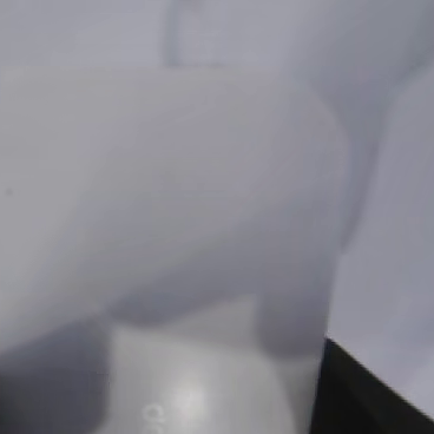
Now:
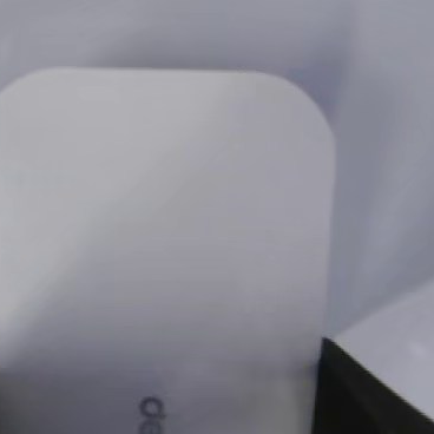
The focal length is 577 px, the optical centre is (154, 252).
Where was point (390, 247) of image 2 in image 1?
out of view
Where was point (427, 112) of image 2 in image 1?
out of view
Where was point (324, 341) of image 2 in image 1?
on the gripper
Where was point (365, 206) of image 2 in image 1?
out of view
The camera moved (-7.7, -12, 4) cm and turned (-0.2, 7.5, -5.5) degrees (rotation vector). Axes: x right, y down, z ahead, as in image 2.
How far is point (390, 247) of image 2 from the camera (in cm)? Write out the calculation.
In image 1: out of view, so can't triangulate
Depth by eye ≈ 13.5 cm
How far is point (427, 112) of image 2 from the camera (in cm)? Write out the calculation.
In image 1: out of view, so can't triangulate
Depth by eye ≈ 12.6 cm
